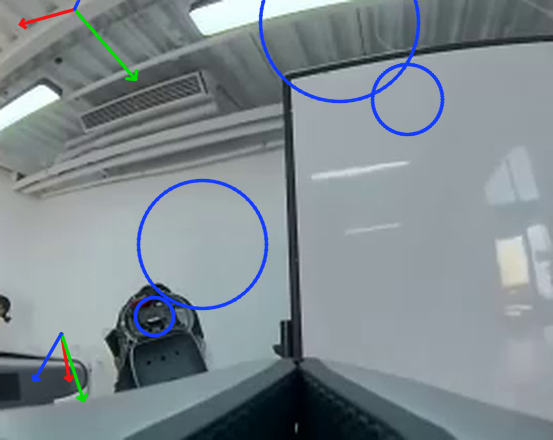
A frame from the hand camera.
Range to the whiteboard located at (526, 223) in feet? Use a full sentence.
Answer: Measured from the camera, the whiteboard located at (526, 223) is 1.6 ft away.
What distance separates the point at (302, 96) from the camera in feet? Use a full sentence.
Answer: Relative to the camera, the point at (302, 96) sits at a depth of 2.3 ft.
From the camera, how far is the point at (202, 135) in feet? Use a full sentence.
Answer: The point at (202, 135) lies at roughly 8.4 ft from the camera.
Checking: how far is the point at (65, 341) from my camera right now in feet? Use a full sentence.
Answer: From the lens, the point at (65, 341) is about 10.1 ft away.
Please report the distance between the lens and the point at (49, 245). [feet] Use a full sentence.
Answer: The distance between the lens and the point at (49, 245) is 11.5 ft.
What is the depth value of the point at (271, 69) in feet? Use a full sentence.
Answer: From the look of it, the point at (271, 69) is 7.4 ft from the camera.
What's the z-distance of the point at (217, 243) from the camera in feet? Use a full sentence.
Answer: The point at (217, 243) sits 9.0 ft from the camera.
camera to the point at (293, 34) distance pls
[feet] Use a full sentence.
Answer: From where the picture was taken, the point at (293, 34) is about 6.3 ft away.
